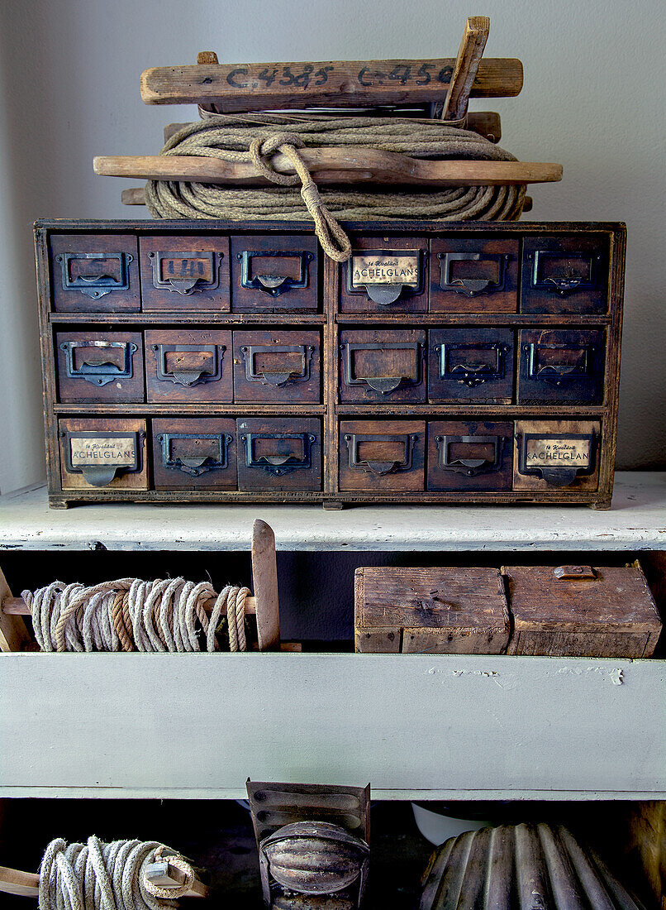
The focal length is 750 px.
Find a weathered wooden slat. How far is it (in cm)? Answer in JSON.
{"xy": [329, 170], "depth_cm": 82.6}
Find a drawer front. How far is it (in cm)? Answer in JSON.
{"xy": [184, 273], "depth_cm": 85.2}
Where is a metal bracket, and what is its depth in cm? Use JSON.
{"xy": [107, 461], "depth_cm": 88.0}
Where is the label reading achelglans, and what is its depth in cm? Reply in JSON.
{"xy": [558, 452], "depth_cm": 87.1}
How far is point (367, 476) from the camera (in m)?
0.884
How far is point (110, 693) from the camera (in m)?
0.780
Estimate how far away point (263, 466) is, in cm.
88.3
